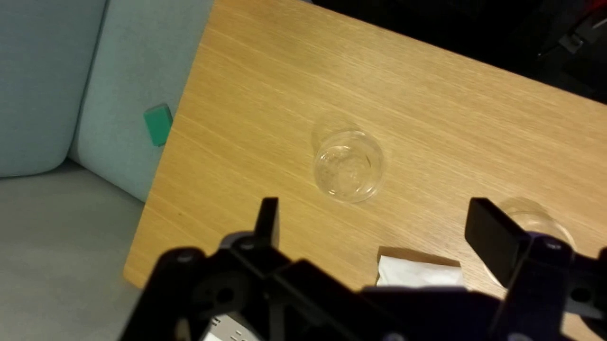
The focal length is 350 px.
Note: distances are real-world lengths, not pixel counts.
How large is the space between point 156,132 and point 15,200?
0.33 m

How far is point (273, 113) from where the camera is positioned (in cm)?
46.7

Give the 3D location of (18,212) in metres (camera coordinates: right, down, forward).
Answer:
(-0.609, 0.087, 0.738)

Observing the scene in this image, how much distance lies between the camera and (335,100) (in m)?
0.44

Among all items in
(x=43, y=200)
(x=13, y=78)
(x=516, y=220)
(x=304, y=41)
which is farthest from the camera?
(x=43, y=200)

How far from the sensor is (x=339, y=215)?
0.45 metres

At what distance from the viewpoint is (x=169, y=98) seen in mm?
829

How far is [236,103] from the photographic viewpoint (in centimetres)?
48.1

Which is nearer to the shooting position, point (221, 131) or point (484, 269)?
point (484, 269)

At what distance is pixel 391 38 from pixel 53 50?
0.77 m

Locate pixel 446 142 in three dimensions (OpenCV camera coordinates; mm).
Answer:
(164, -34, 405)

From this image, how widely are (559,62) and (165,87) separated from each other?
104.1cm

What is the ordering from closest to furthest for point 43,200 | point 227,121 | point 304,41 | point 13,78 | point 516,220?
point 516,220 < point 304,41 < point 227,121 < point 13,78 < point 43,200

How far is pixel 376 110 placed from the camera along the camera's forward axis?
1.398 feet

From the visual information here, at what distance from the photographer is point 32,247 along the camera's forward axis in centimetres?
66.7

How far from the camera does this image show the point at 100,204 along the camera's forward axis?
2.897 feet

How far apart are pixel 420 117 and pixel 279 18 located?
221mm

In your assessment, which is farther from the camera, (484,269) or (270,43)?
(270,43)

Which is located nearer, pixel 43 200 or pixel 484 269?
pixel 484 269

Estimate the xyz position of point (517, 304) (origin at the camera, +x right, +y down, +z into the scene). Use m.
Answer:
(0.049, 0.031, 0.080)

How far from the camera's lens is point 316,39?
0.44 meters

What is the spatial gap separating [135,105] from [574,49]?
113.1 centimetres

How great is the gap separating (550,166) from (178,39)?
0.77m
